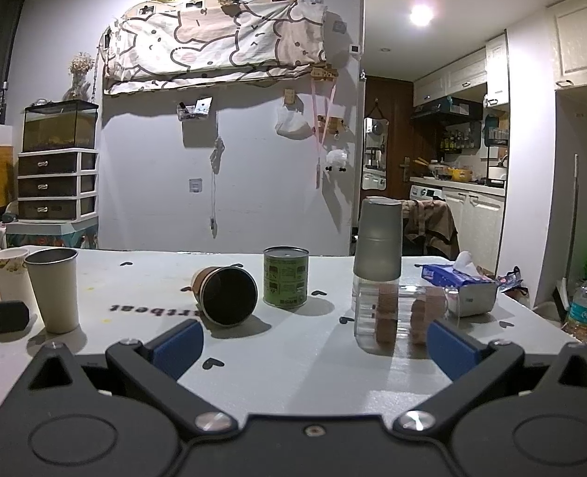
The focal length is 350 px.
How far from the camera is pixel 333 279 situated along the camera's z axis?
0.670 meters

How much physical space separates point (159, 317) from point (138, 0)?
147.1 centimetres

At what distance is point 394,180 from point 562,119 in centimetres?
218.9

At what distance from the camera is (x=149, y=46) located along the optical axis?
1.209 metres

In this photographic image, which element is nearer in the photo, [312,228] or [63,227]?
[63,227]

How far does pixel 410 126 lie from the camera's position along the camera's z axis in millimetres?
3378

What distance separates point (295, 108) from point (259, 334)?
109.6 cm

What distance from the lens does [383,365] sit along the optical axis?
367 millimetres

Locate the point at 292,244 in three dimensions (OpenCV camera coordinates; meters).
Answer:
(-0.004, 0.025, 1.445)

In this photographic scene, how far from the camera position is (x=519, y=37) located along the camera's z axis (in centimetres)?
146.9

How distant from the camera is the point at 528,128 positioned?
1556mm

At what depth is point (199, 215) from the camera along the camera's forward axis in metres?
1.404

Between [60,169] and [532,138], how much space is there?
2280 mm

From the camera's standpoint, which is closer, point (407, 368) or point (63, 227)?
point (407, 368)

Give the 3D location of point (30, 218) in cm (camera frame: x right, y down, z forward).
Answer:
(-109.1, -7.7, 112.4)

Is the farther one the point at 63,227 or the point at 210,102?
the point at 210,102

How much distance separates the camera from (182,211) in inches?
54.98

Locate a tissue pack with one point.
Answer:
[460, 286]
